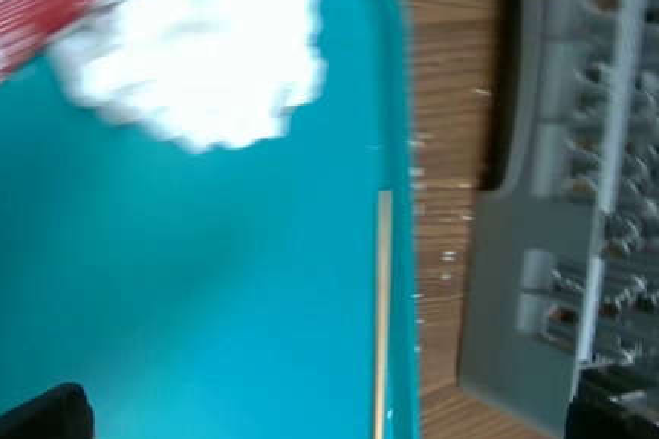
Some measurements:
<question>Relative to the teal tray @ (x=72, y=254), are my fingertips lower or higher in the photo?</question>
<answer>lower</answer>
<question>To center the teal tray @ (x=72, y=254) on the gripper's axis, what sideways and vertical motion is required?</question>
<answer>left: 14.2cm / down: 5.7cm</answer>
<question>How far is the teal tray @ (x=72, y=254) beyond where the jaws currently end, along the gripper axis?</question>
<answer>approx. 16.9cm</answer>
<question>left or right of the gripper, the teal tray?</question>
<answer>left</answer>
